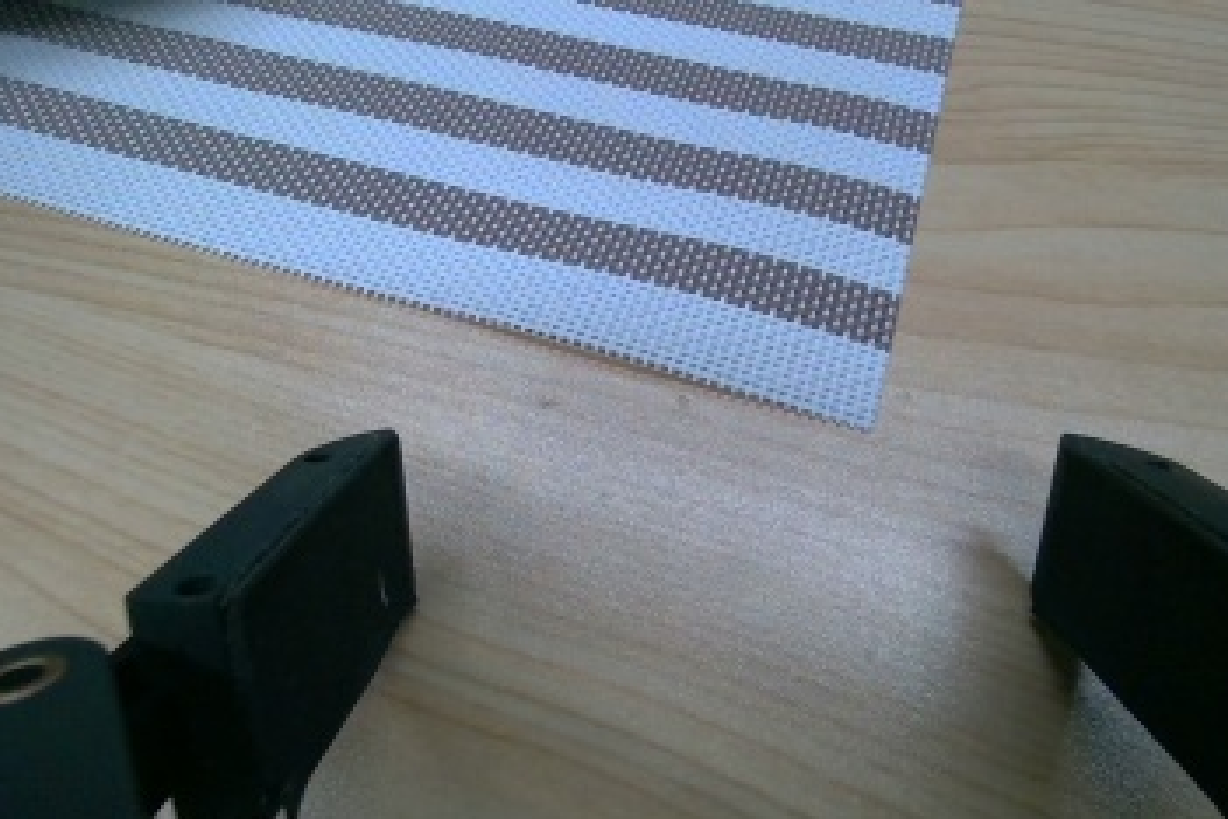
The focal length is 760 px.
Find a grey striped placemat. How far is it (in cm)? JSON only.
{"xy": [614, 176], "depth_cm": 13.6}
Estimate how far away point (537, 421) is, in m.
0.113
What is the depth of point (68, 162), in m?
0.138
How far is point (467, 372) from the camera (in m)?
0.117
